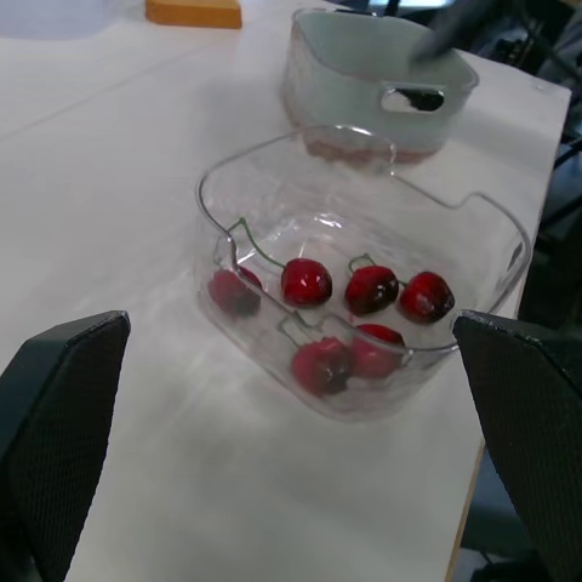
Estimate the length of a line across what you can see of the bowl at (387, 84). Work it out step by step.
Actual size ≈ 16.1 cm
Opposite edges: (289, 51), (461, 109)
Size in pixels = √((461 − 289)² + (109 − 51)²) = 182 px
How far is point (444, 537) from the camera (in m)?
0.216
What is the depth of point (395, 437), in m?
0.245
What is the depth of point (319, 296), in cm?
29.1
